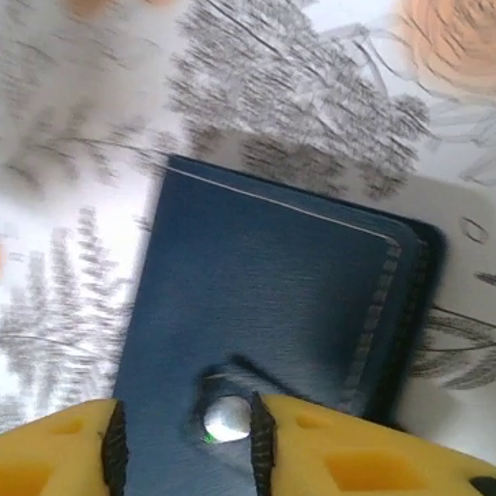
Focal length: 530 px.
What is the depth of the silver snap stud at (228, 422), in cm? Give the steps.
True size ≈ 1.0 cm
Edges: (224, 396), (231, 442)
Size in pixels = √((231 - 224)² + (442 - 396)²) = 47 px
Distance = focal length · true size / size in pixels = 530 · 1.0 / 47 = 11.3 cm
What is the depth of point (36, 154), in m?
0.221
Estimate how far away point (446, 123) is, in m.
0.109
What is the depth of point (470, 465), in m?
0.065
